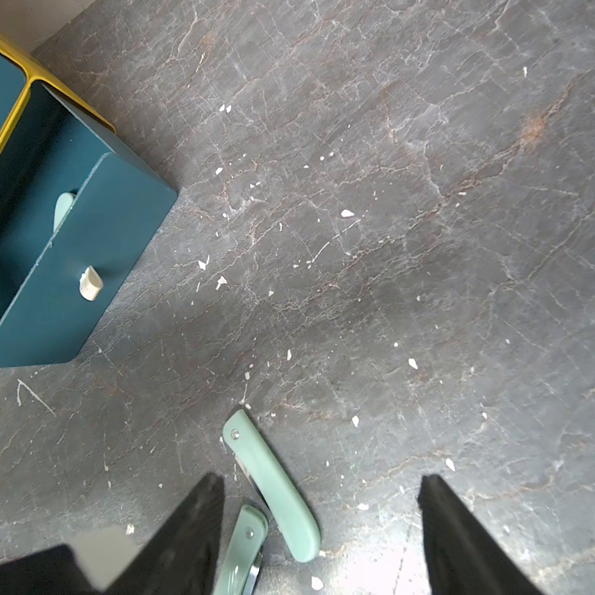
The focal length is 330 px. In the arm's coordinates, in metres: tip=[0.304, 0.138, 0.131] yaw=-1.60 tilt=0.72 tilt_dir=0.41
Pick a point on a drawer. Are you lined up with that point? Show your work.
Drawer: pixel (11, 269)
Spot straight below the gripper: (395, 421)
Error right in the picture ≈ -0.389 m
Error up in the picture ≈ 0.120 m
Picture right, in the arm's axes = (cos(yaw), sin(yaw)) = (cos(-1.60), sin(-1.60)) = (-0.029, -1.000)
Picture up, in the arm's axes = (-sin(yaw), cos(yaw)) = (1.000, -0.029)
Move = error right × picture right + error up × picture up = -0.389 × (-0.029, -1.000) + 0.120 × (1.000, -0.029) = (0.131, 0.386) m
Target = tip + move = (0.304, 0.138) + (0.131, 0.386) = (0.435, 0.524) m
Length of the move = √(0.131² + 0.386²) = 0.408 m
Lined up (within 0.02 m)? 0.408 ≥ 0.02, so no
